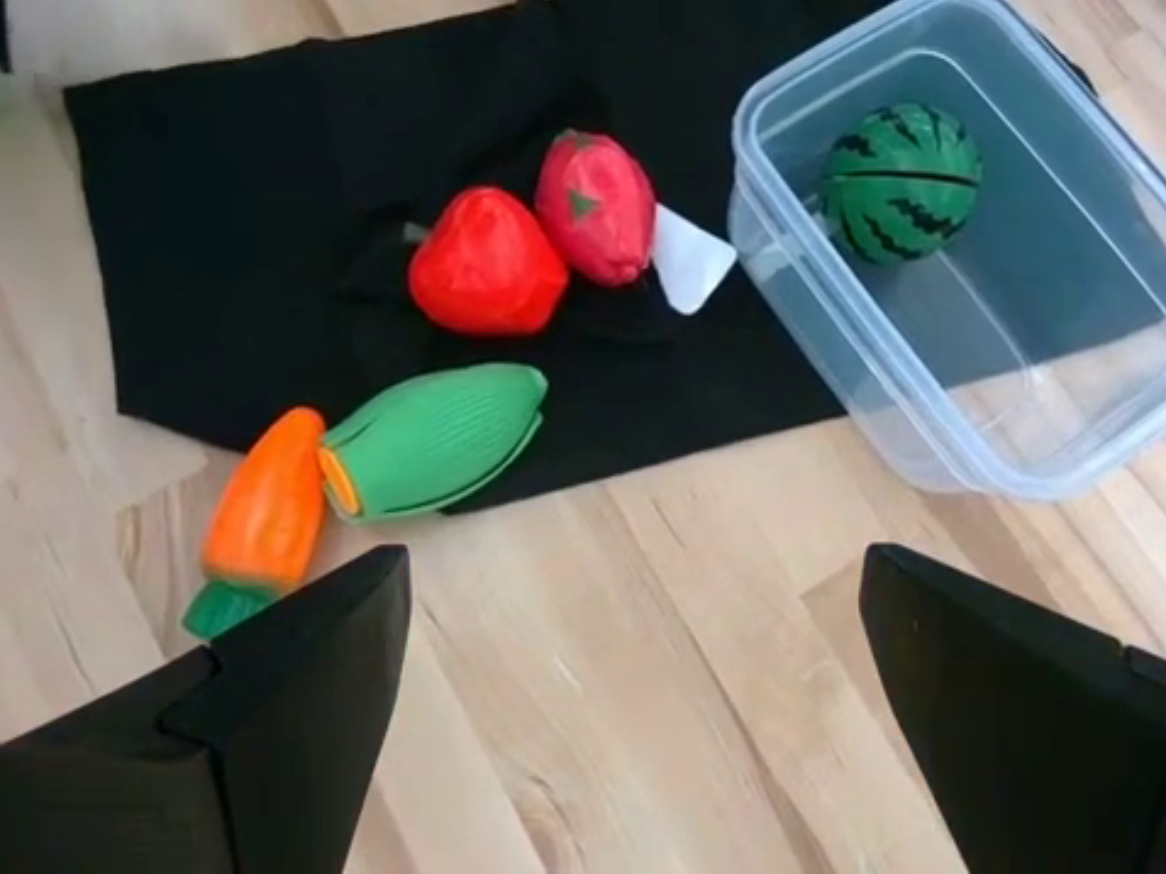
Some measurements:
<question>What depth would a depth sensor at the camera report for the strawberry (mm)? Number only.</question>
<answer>304</answer>
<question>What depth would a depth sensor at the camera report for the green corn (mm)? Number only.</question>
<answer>281</answer>
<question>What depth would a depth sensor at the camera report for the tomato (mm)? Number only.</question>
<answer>292</answer>
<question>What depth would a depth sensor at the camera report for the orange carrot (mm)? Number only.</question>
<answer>285</answer>
